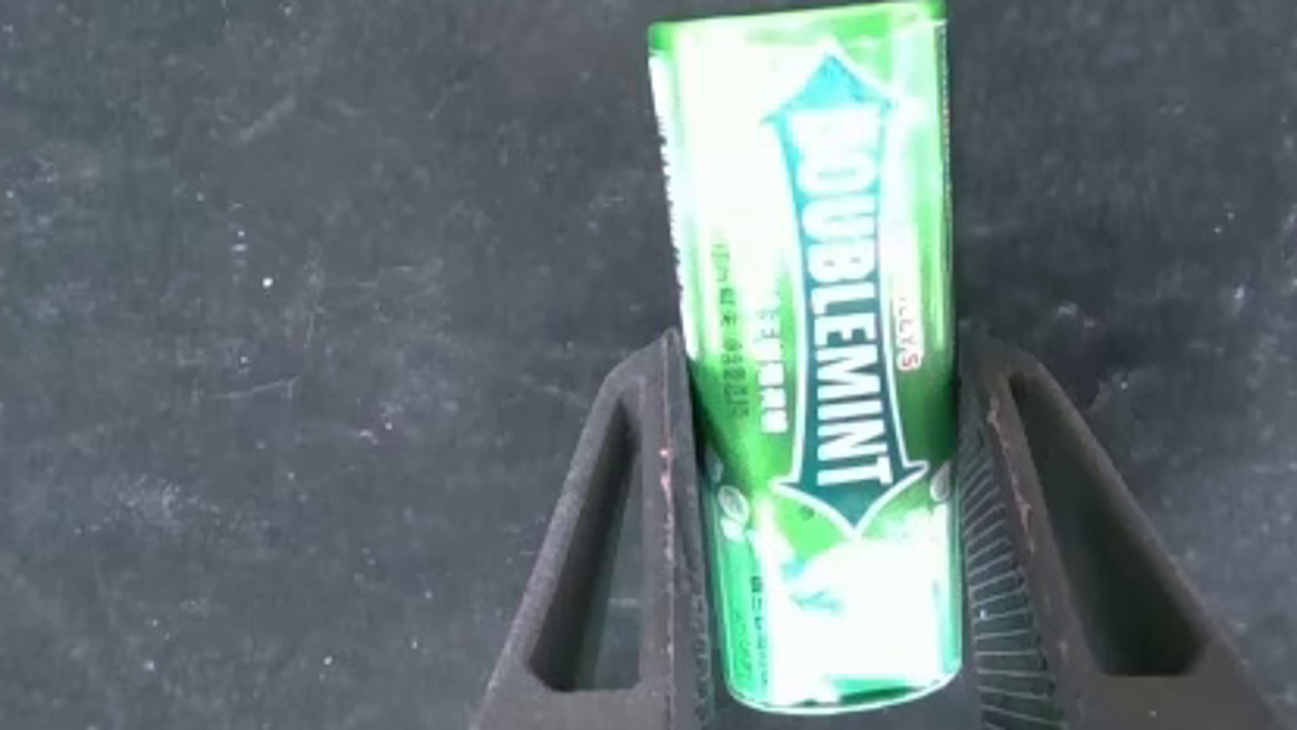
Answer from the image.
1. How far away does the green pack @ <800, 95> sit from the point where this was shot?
Close to 3.9 in.
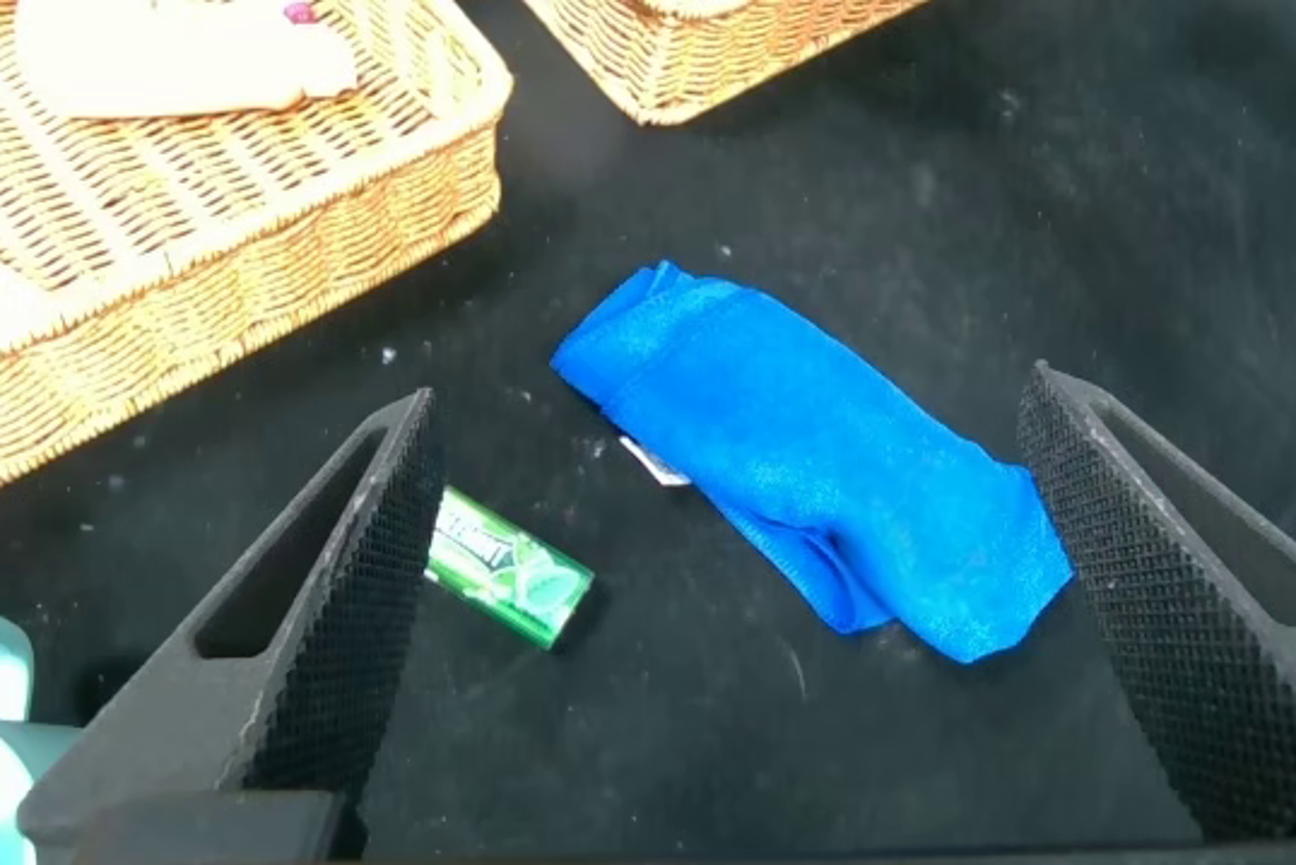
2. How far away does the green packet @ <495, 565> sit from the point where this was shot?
Close to 10.6 in.
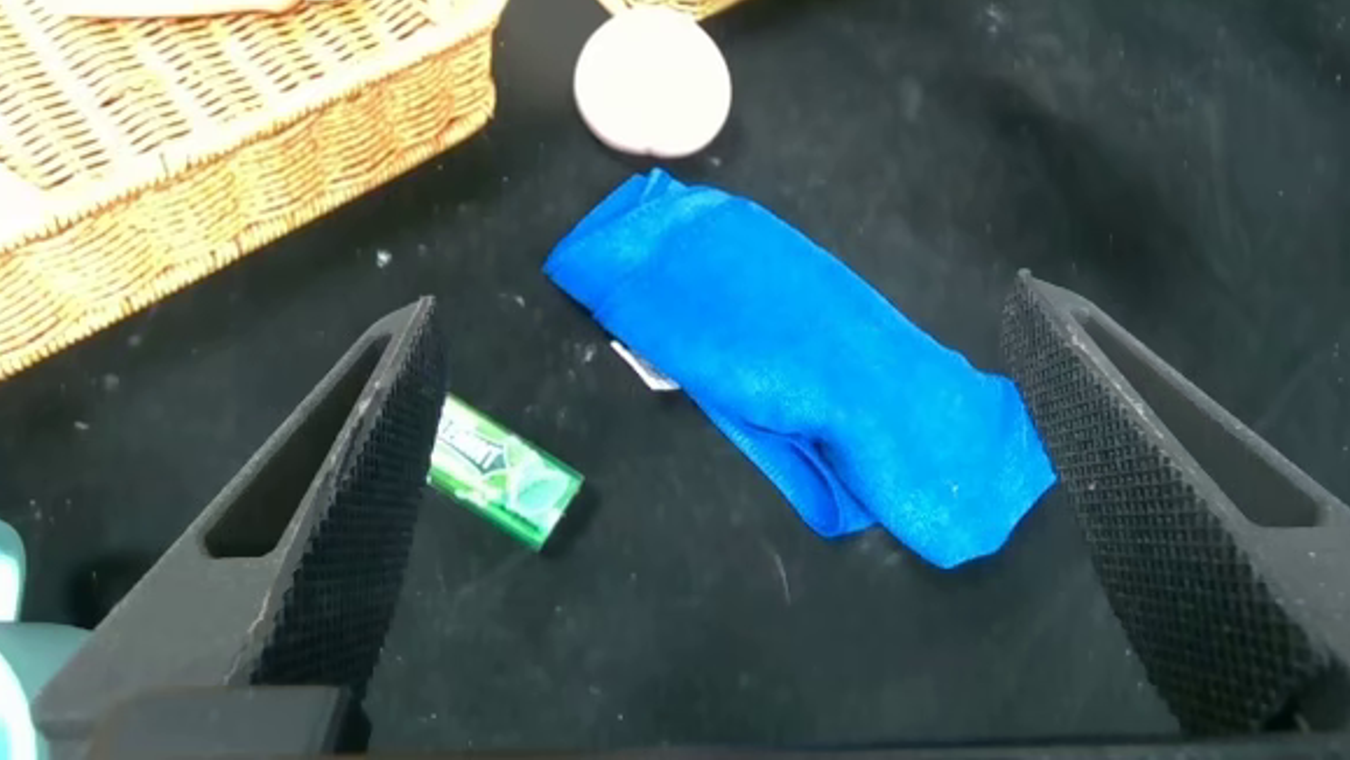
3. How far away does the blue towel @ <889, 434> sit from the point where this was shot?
Close to 10.4 in.
